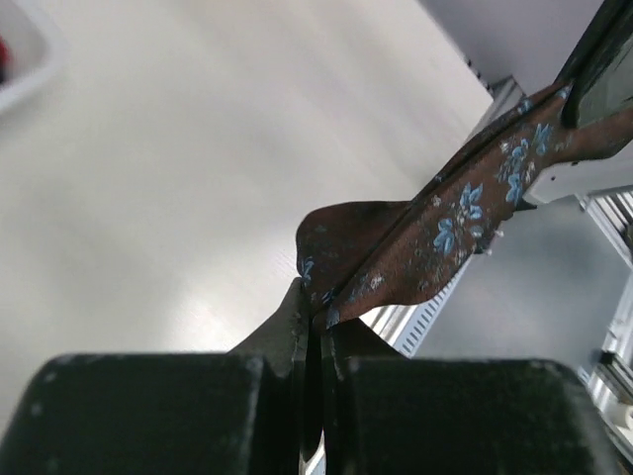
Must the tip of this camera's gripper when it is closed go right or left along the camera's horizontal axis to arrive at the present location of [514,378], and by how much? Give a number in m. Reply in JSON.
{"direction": "right", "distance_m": 0.019}

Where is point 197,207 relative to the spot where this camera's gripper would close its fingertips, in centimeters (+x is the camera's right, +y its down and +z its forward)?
(-15.1, -5.9, 33.2)

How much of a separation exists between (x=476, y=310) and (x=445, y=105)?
0.358 metres

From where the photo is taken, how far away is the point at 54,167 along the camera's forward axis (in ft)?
1.394

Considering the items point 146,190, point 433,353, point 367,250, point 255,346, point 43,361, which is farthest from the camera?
point 433,353

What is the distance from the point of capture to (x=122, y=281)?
43.7 centimetres

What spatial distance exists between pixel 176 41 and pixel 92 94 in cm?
13.0

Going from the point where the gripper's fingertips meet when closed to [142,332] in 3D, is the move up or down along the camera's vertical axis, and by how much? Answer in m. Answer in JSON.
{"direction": "down", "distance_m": 0.086}

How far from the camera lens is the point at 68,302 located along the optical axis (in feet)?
1.354

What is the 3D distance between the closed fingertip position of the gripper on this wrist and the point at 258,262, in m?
0.363

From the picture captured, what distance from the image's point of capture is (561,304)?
2.382ft

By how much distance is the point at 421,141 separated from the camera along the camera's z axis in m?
0.644

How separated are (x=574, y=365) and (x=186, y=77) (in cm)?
81.7

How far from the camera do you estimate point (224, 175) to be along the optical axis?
0.501 m

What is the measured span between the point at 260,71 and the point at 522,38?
48.7cm

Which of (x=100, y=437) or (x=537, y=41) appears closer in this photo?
(x=100, y=437)

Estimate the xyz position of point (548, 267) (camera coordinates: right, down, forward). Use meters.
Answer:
(0.432, 0.051, 0.725)

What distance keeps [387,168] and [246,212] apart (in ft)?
0.781

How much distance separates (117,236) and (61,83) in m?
0.187

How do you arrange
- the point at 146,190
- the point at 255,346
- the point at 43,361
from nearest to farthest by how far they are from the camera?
the point at 255,346
the point at 43,361
the point at 146,190

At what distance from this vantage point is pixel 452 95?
68.9cm

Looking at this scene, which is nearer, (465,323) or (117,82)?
(117,82)

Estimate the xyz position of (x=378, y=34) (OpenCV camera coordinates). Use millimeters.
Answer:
(98, -345, 641)

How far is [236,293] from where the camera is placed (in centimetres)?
48.7

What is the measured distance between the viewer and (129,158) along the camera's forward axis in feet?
1.502

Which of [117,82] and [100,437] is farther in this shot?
[117,82]

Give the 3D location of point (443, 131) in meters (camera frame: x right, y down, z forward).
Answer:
(0.214, -0.190, 0.667)
